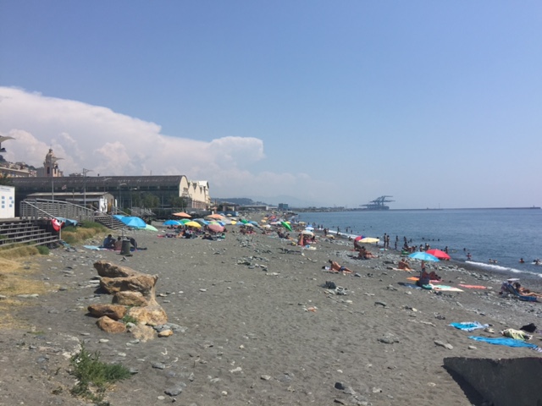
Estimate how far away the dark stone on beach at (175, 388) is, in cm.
606.2
